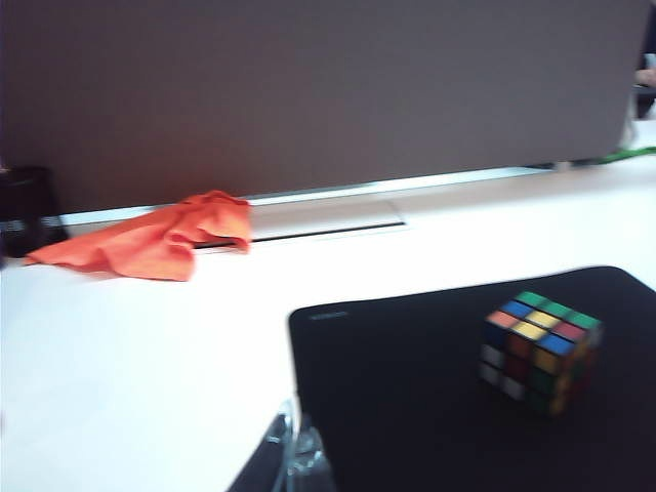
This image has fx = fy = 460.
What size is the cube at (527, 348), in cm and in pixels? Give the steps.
True size ≈ 8.7 cm
Endpoints: (483, 329), (589, 375)
Size in the image = √((589 - 483)² + (375 - 329)²) = 116 px
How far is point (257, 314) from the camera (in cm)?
46.3
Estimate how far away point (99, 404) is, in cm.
36.5
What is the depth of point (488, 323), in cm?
33.8
